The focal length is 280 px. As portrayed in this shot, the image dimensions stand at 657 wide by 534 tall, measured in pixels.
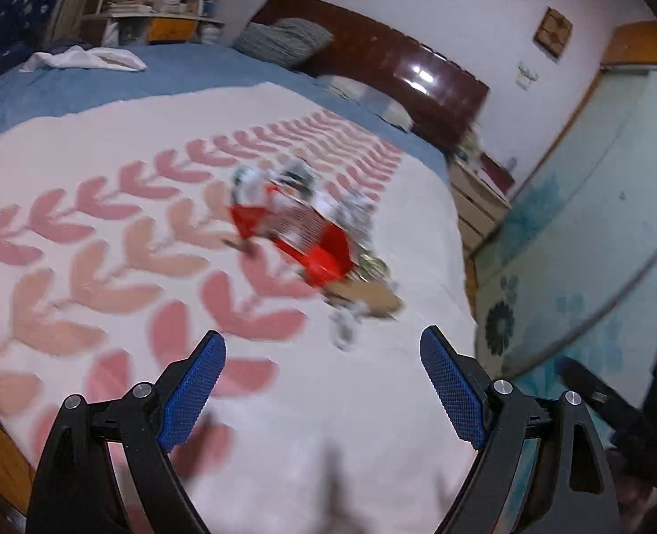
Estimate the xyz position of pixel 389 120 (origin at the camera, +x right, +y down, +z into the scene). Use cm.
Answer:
(35.2, -82.9, 140.2)

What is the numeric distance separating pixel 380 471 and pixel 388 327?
0.171m

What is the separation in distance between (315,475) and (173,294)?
18.7cm

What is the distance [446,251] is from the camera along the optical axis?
0.573m

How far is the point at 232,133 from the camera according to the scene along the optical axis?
519mm

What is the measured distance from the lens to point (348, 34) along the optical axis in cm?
149.1

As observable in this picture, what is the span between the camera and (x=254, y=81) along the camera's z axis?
947 millimetres

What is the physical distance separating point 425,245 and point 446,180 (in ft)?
2.709

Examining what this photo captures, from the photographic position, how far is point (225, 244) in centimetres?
29.6

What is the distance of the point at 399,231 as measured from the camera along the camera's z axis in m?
0.521

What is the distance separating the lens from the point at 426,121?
1.612 meters

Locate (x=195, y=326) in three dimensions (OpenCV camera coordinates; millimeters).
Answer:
(-108, 49, 205)

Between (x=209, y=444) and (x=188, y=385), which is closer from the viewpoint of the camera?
(x=188, y=385)

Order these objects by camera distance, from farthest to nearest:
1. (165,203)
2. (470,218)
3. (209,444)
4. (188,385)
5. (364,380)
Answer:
(470,218)
(165,203)
(364,380)
(209,444)
(188,385)

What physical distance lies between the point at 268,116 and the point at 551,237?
1443 mm

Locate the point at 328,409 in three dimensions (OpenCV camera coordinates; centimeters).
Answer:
(0.1, 11.4, 20.2)

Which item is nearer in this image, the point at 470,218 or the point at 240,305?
the point at 240,305

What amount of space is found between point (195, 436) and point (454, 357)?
153mm

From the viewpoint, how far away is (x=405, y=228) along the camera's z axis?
0.544 m

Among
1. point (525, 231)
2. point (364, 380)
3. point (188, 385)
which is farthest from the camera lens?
point (525, 231)

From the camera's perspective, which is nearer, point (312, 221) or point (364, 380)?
point (364, 380)

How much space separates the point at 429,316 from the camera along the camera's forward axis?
1.238 ft

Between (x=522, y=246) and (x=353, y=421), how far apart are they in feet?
5.412
